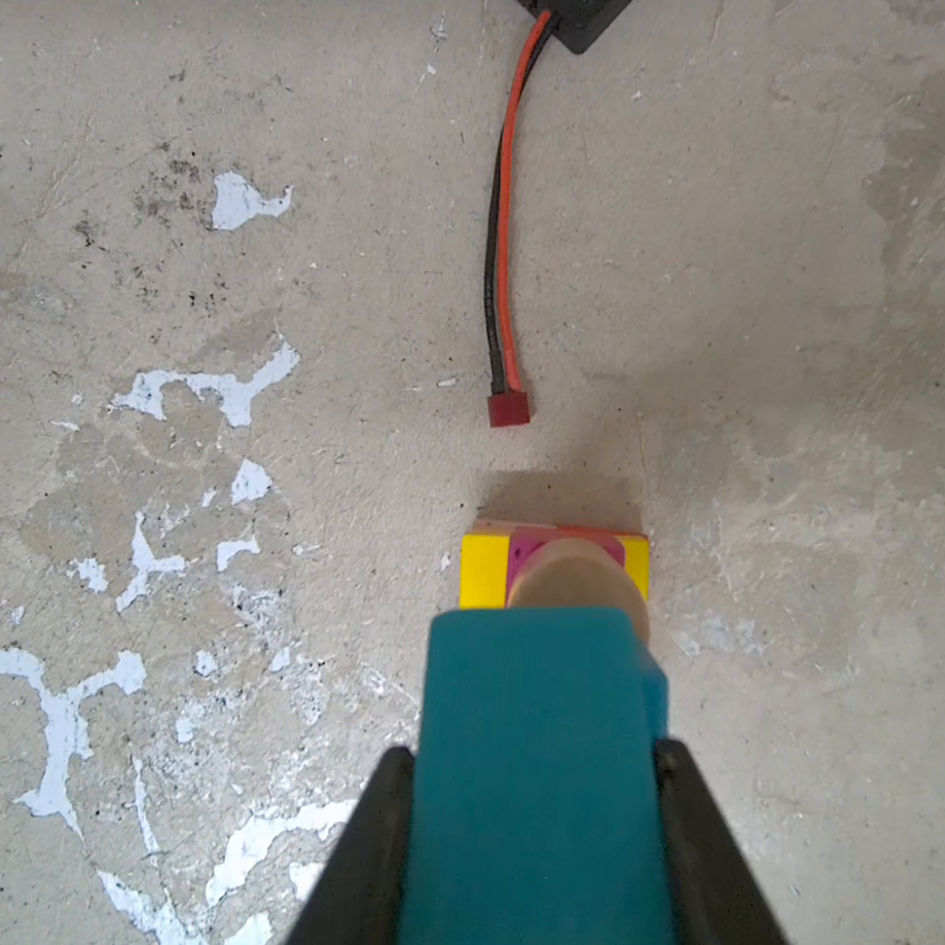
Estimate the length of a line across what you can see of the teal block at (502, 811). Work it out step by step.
True size ≈ 2.7 cm
Edges: (412, 811), (658, 811)
Size in the image = 658 - 412 = 246 px
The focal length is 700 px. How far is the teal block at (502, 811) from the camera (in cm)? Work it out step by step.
Distance from the camera = focal length × true size / size in the image = 700 × 2.7 / 246 = 7.7 cm
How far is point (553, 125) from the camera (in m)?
0.26
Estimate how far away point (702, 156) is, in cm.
25.8
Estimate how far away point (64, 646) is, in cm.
24.5
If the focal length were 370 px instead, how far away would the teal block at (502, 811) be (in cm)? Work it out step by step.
Distance from the camera = focal length × true size / size in the image = 370 × 2.7 / 246 = 4.1 cm
